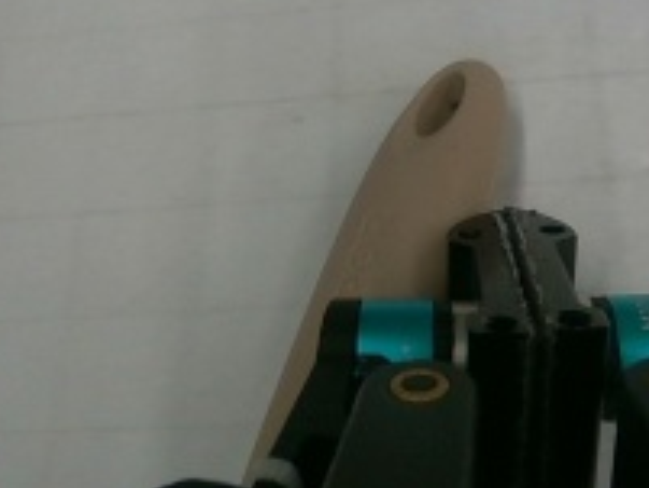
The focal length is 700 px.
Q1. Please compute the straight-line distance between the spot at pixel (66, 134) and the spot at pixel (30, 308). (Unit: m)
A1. That's roughly 0.035 metres.

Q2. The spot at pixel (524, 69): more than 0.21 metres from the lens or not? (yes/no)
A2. No.

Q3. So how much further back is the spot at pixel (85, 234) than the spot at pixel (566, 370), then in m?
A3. Something like 0.070 metres.

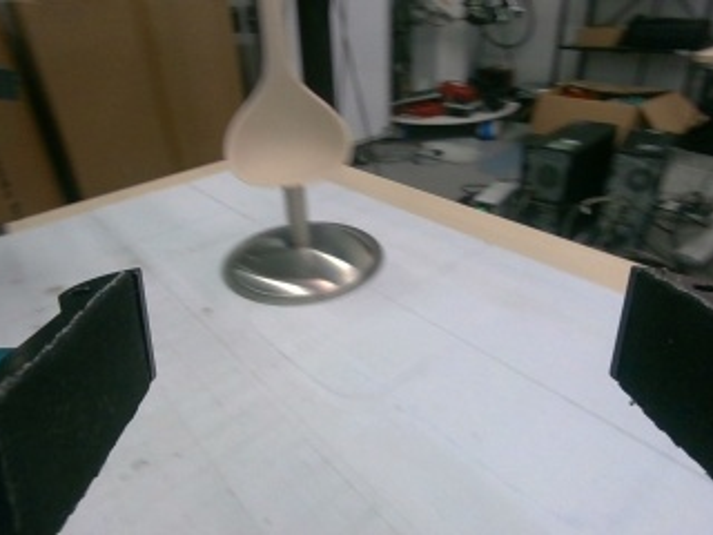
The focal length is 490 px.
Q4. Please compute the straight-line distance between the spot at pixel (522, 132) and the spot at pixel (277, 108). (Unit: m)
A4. That's roughly 2.963 metres.

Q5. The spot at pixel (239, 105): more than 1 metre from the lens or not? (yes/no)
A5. Yes.

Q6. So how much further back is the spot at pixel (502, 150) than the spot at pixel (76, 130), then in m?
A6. Something like 1.119 metres.

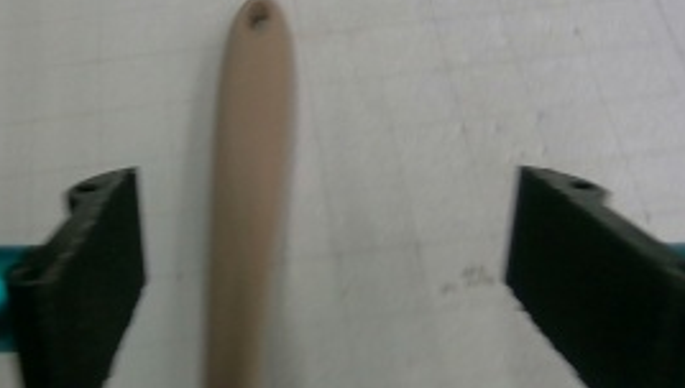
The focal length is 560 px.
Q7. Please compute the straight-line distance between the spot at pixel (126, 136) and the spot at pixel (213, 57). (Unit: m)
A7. That's roughly 0.041 metres.

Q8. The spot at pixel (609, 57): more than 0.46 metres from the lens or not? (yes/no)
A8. No.

